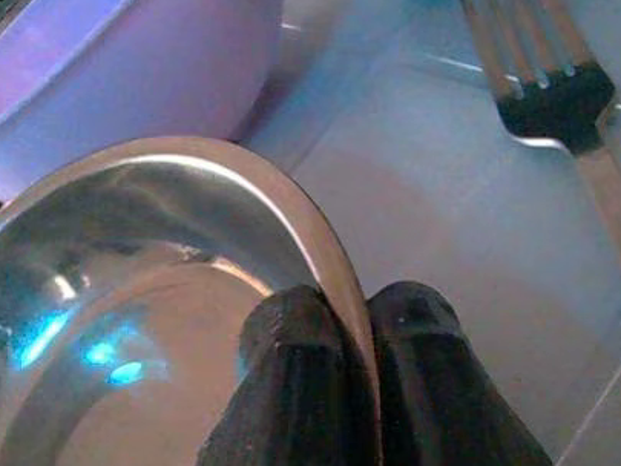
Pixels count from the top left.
> Along the viewing direction, how far away is the surface at 11,264 (mm)? Tell me briefly.
Estimated at 166 mm.
> Can you tell me which is farther away, the fork located at 607,178 or the surface at 140,46? Tell me briefly.
It's the surface at 140,46.
> Give the depth of the surface at 34,63 relative to the camera. (Unit: mm) Tell me briefly.
270 mm from the camera.
> Verify: the surface at 135,16 has smaller depth from the camera than the surface at 505,423. Yes or no?
no
> Please report the distance between the lens and the surface at 146,85. (Unit: mm) Tell me briefly.
Depth: 168 mm.
